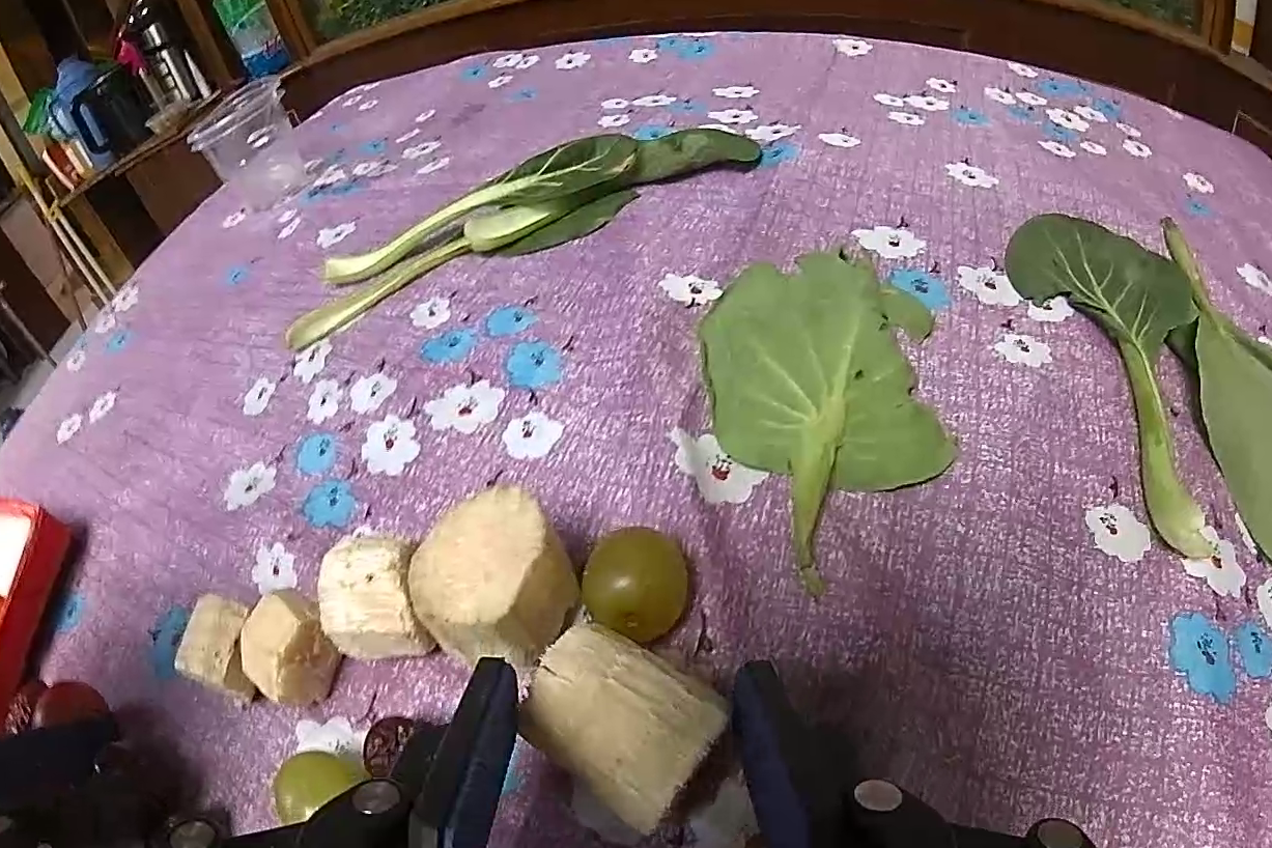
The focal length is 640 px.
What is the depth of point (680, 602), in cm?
13.7
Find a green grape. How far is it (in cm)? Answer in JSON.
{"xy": [634, 581], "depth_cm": 13.3}
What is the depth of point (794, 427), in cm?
15.9
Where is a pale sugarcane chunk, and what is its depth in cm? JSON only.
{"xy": [626, 737], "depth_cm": 10.9}
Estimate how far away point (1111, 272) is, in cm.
17.8
